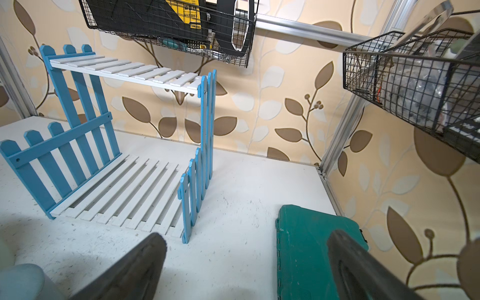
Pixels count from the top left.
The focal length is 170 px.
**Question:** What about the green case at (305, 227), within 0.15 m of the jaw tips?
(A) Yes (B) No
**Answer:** B

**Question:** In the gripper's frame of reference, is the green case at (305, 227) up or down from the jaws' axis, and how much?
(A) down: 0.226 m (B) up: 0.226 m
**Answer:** A

